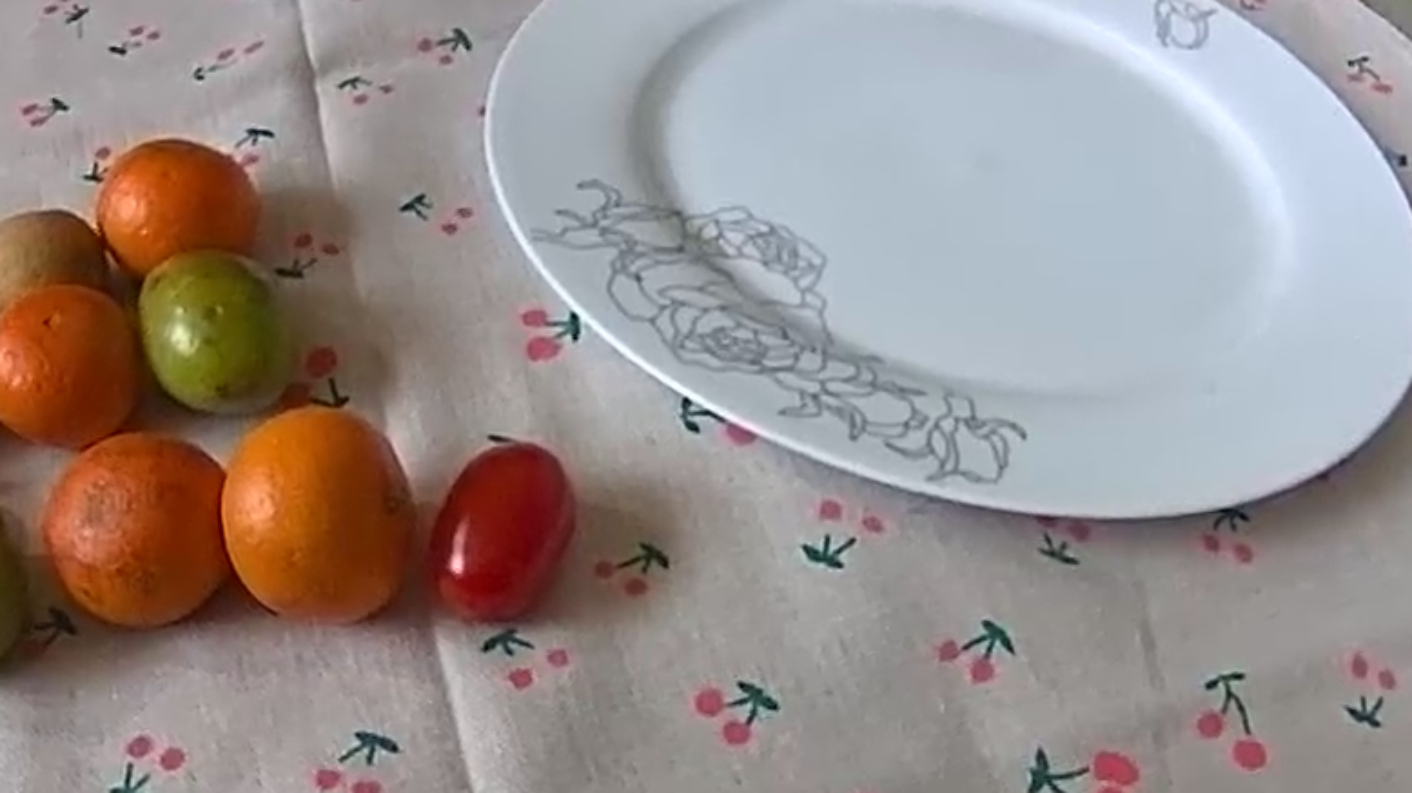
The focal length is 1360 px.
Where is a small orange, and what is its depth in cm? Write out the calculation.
Position in the image: (314, 505)
Opposite edges: (319, 407), (319, 619)
Size in pixels = 619 - 407 = 212 px
Actual size ≈ 3.1 cm
Depth = focal length × actual size / size in pixels = 1360 × 3.1 / 212 = 19.9 cm
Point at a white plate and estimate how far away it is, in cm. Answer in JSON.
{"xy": [959, 202], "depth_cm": 26.4}
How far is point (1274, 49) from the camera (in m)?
0.28
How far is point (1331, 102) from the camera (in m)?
0.27
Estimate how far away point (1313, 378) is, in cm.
22.5
